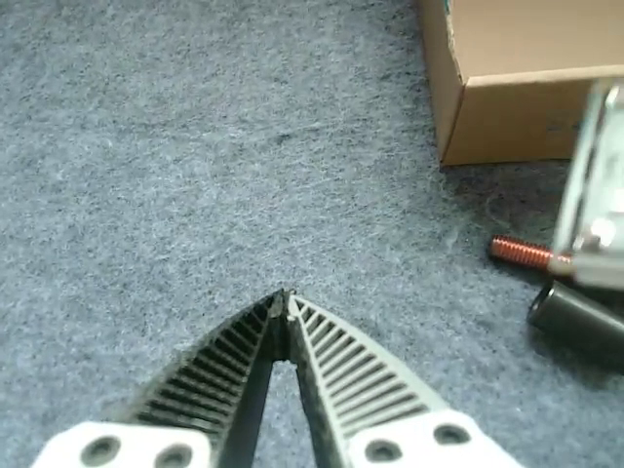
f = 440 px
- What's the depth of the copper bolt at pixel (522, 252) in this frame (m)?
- It's 0.164 m away.
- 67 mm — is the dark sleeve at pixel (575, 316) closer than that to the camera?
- no
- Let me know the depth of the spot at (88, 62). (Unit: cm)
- The depth is 24.7 cm.
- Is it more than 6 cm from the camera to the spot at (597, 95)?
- yes
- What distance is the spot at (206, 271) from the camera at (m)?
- The camera is 0.188 m from the spot at (206, 271).
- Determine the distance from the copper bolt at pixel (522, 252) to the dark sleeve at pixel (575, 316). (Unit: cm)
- I get 2.9 cm.
